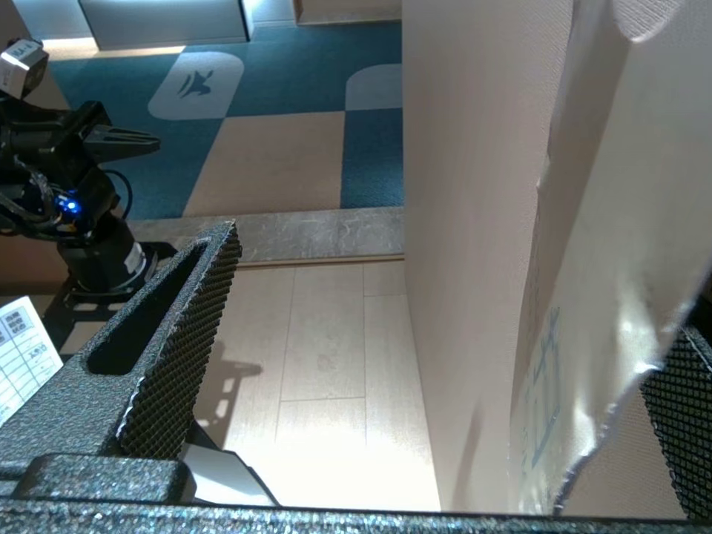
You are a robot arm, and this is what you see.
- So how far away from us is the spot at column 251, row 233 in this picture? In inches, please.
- 62.9 in
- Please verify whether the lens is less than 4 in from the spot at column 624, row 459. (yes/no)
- no
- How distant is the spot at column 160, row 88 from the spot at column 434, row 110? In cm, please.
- 241.6 cm
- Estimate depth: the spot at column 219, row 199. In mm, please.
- 1773 mm
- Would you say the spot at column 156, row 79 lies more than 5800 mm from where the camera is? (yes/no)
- no
